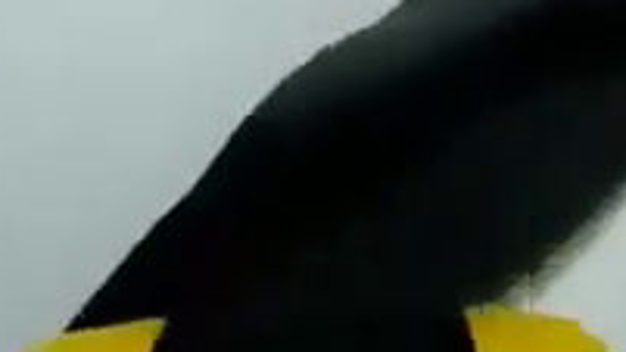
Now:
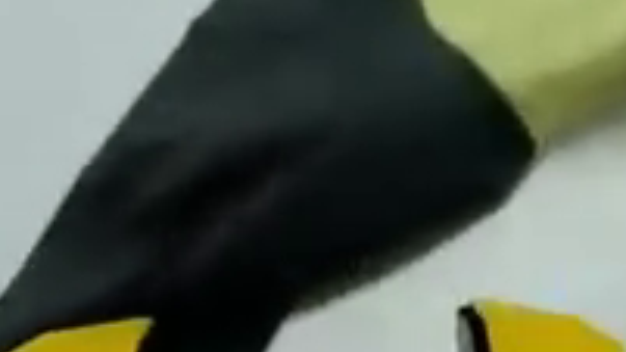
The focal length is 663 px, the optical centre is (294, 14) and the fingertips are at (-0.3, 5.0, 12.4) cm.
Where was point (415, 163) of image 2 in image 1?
out of view
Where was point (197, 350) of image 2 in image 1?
[611, 69]
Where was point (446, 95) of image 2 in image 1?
out of view
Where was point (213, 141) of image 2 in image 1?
out of view
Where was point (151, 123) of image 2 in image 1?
out of view
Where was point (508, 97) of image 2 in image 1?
out of view
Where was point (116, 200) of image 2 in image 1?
out of view
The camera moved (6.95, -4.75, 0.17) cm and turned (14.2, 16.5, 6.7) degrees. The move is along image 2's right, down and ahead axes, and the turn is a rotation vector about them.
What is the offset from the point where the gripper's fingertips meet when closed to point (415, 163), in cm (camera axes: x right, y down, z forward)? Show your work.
In image 1: out of view, so can't triangulate
Estimated depth ~ 17.6 cm
Right of the camera ~ 3.3 cm
Down from the camera ~ 4.1 cm
From the fingertips = (right, down, depth) - fingertips = (3.3, 4.1, 17.6) - (-0.3, 5.0, 12.4) = (3.6, -0.9, 5.2) cm
Between the fingers? no
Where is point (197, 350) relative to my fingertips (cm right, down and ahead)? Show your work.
In image 1: (611, 69)
Lens distortion: too large to triangulate
Estimated depth ~ 15.4 cm
Right of the camera ~ -2.5 cm
Down from the camera ~ 8.7 cm
From the fingertips = (right, down, depth) - fingertips = (-2.5, 8.7, 15.4) - (-0.3, 5.0, 12.4) = (-2.2, 3.7, 3.0) cm
Between the fingers? no
